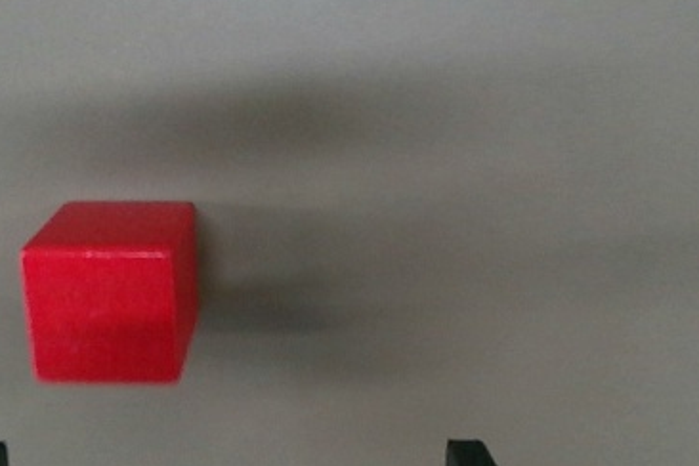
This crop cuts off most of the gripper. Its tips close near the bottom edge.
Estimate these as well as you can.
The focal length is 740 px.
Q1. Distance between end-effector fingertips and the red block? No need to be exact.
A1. About 8 centimetres.

